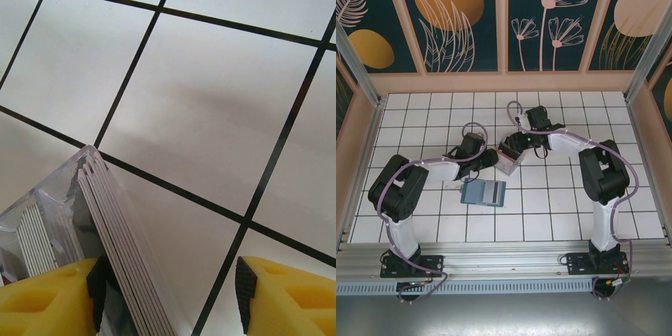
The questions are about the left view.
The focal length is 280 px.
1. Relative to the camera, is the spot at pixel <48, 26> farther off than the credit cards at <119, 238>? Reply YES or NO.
YES
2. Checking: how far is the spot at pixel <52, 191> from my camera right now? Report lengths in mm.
106 millimeters
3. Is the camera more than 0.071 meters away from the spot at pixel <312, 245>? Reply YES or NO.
YES
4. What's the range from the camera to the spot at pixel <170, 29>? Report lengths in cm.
17.1 centimeters
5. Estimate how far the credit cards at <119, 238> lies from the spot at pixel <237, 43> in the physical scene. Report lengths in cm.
12.7 centimeters
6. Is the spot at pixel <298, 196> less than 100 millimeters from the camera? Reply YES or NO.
NO
